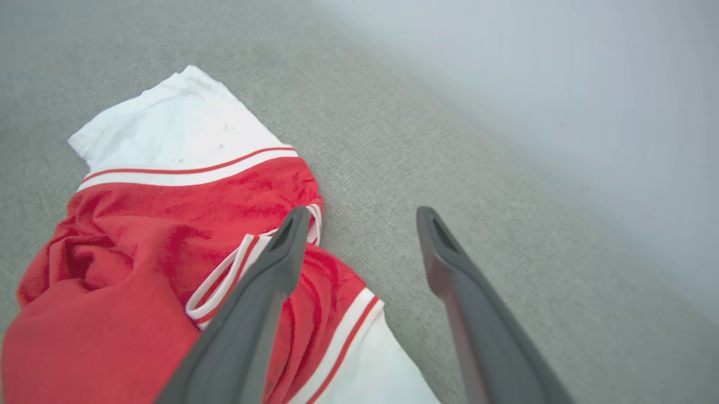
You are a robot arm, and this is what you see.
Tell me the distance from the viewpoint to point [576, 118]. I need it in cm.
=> approximately 35.1 centimeters
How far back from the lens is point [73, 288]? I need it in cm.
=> approximately 13.6 centimeters
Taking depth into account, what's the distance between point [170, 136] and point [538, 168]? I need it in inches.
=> approximately 19.1 inches
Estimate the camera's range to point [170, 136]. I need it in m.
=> approximately 0.218 meters
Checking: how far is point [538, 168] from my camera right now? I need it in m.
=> approximately 0.427 meters
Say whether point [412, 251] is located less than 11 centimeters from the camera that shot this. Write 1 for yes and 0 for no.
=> 0
